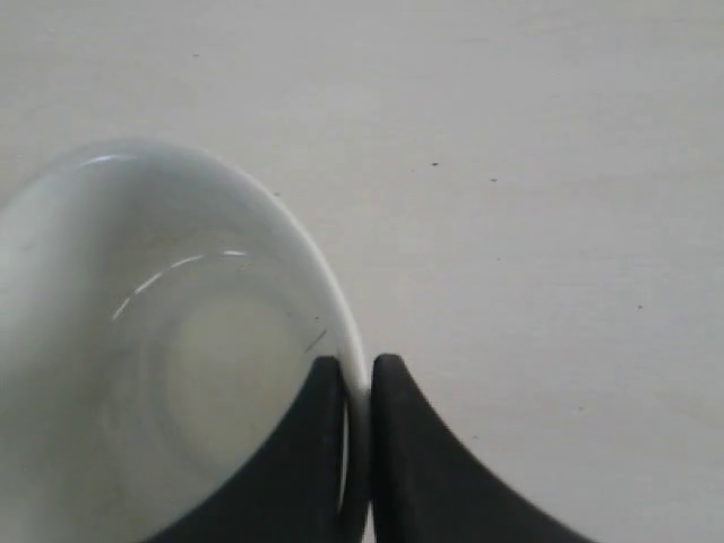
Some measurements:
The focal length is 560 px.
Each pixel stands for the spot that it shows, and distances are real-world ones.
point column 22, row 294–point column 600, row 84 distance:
0.18m
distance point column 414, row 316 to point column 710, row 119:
0.11m
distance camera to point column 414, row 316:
0.20m
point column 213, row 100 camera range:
0.22m
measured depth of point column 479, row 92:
0.19m
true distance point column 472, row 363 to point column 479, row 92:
0.09m
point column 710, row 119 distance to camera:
0.18m
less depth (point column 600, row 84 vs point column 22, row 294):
point column 22, row 294
